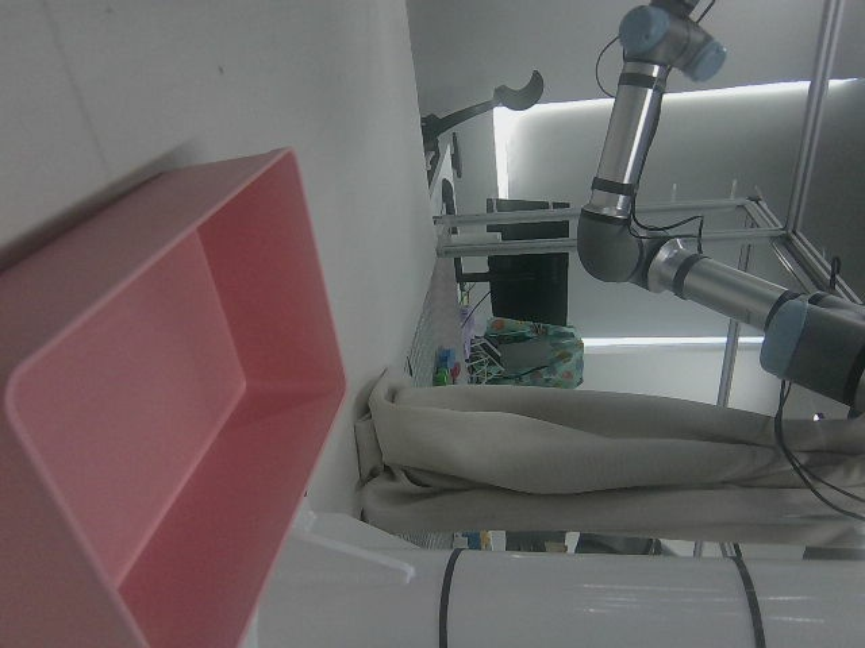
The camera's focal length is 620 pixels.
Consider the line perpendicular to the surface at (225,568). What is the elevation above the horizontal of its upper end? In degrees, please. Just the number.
1
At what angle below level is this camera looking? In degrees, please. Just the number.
10
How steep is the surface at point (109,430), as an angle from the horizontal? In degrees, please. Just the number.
1
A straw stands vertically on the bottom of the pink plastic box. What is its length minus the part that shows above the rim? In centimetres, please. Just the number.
9.9
